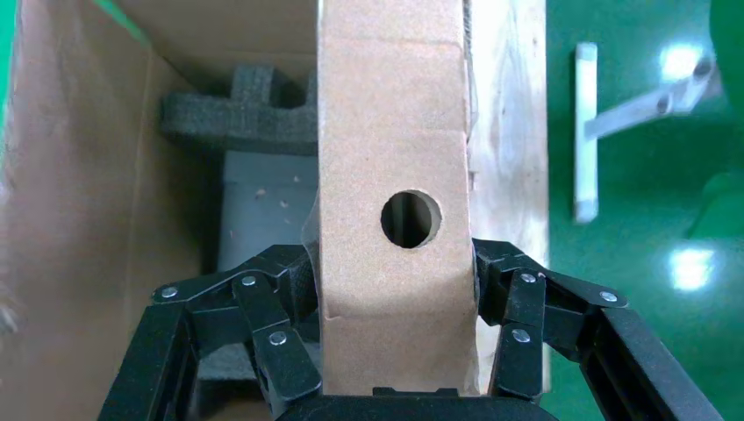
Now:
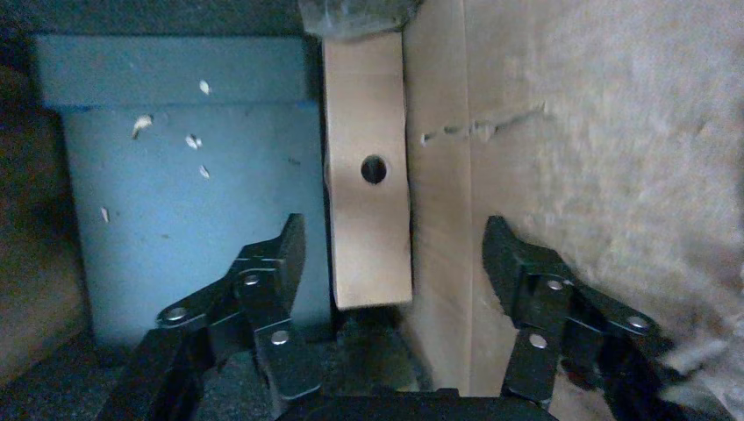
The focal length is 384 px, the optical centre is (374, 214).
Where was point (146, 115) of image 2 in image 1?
[263, 188]
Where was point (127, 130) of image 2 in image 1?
[252, 195]
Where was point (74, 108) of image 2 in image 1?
[230, 182]
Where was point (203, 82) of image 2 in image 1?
[294, 176]
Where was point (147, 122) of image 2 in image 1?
[263, 192]
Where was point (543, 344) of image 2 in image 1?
on the gripper
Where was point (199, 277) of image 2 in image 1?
hidden
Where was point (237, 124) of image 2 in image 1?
[306, 196]
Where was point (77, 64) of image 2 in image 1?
[240, 164]
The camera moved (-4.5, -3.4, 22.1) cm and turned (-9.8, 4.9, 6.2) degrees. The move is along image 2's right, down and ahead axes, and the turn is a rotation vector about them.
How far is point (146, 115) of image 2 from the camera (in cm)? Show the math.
Same point in image 1: (263, 188)
Lens distortion: small
Without the rotation = (263, 188) rotated by (9.8, -4.9, -6.2) degrees = (217, 134)
Shift in x = 217 - 146 = 71 px
Pixels from centre = 217 - 374 = -157 px
Depth = (focal length * move right - pixels from centre * move ahead) / shift = (384 * (-4.5) - (-157) * 22.1) / 71 = (-1728 - (-3469.7)) / 71 = 1741.7 / 71 = 24.5 cm
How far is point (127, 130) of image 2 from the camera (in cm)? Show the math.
Same point in image 1: (252, 195)
Lens distortion: small
Without the rotation = (252, 195) rotated by (9.8, -4.9, -6.2) degrees = (207, 142)
Shift in x = 207 - 127 = 80 px
Pixels from centre = 207 - 374 = -167 px
Depth = (focal length * move right - pixels from centre * move ahead) / shift = (384 * (-4.5) - (-167) * 22.1) / 80 = (-1728 - (-3690.7)) / 80 = 1962.7 / 80 = 24.5 cm
